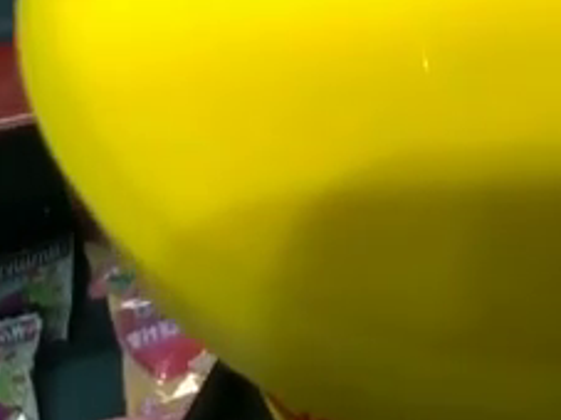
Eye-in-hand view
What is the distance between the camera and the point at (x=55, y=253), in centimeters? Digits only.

88.4

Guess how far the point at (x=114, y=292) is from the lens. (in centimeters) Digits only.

79.6

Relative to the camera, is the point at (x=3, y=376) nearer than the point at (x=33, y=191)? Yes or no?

Yes.

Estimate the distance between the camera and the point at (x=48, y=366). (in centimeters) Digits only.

79.7

